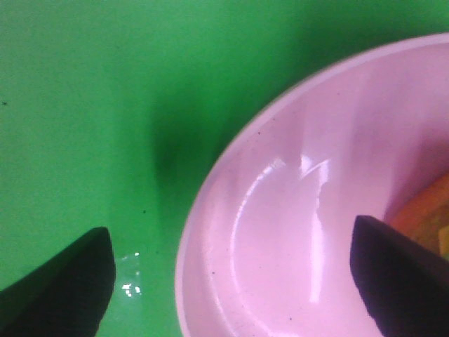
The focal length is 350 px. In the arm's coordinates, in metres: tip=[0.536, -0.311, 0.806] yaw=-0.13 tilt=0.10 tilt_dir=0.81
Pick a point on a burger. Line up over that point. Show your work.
Burger: pixel (426, 211)
Where the gripper would land: (219, 212)
Gap right in the picture ≈ 0.086 m
Gap up in the picture ≈ 0.001 m
Picture right, in the arm's axes = (cos(yaw), sin(yaw)) = (cos(-0.13), sin(-0.13)) = (0.992, -0.130)
Picture up, in the arm's axes = (-sin(yaw), cos(yaw)) = (0.130, 0.992)
Move = gap right × picture right + gap up × picture up = 0.086 × (0.992, -0.130) + 0.001 × (0.130, 0.992) = (0.085, -0.010) m
New position = tip + move = (0.536, -0.311) + (0.085, -0.010) = (0.621, -0.321) m
Length of the move = √(0.085² + (-0.010)²) = 0.086 m
Lined up before the move (within 0.02 m)? 0.086 ≥ 0.02, so no
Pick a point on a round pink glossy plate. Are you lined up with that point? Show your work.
Round pink glossy plate: pixel (281, 232)
Where the gripper would land: (219, 212)
Gap right in the picture ≈ 0.027 m
Gap up in the picture ≈ -0.012 m
Picture right, in the arm's axes = (cos(yaw), sin(yaw)) = (cos(-0.13), sin(-0.13)) = (0.992, -0.130)
Picture up, in the arm's axes = (-sin(yaw), cos(yaw)) = (0.130, 0.992)
Move = gap right × picture right + gap up × picture up = 0.027 × (0.992, -0.130) + (-0.012) × (0.130, 0.992) = (0.025, -0.015) m
New position = tip + move = (0.536, -0.311) + (0.025, -0.015) = (0.561, -0.326) m
Length of the move = √(0.025² + (-0.015)²) = 0.029 m
Lined up (within 0.02 m)? 0.029 ≥ 0.02, so no
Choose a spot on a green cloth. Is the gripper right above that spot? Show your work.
Green cloth: pixel (84, 106)
Where the gripper would land: (219, 212)
Gap right in the picture ≈ -0.051 m
Gap up in the picture ≈ 0.043 m
Picture right, in the arm's axes = (cos(yaw), sin(yaw)) = (cos(-0.13), sin(-0.13)) = (0.992, -0.130)
Picture up, in the arm's axes = (-sin(yaw), cos(yaw)) = (0.130, 0.992)
Move = gap right × picture right + gap up × picture up = -0.051 × (0.992, -0.130) + 0.043 × (0.130, 0.992) = (-0.045, 0.049) m
New position = tip + move = (0.536, -0.311) + (-0.045, 0.049) = (0.491, -0.262) m
Length of the move = √((-0.045)² + 0.049²) = 0.067 m
Lined up (within 0.02 m)? 0.067 ≥ 0.02, so no
